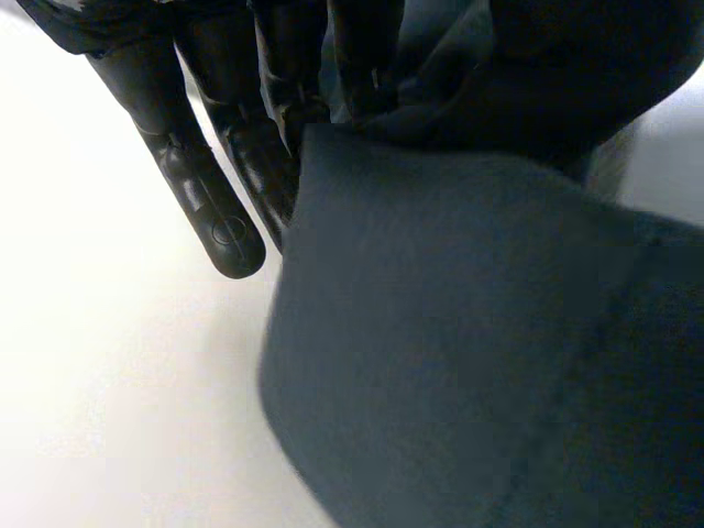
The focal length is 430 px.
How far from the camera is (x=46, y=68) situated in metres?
0.355

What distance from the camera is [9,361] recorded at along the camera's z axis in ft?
0.839

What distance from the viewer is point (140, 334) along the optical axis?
25.9 centimetres

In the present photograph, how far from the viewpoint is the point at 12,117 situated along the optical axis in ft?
1.073

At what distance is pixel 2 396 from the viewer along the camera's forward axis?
24.8cm

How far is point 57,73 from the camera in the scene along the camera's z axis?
13.90 inches

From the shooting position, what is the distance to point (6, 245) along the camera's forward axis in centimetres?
28.5
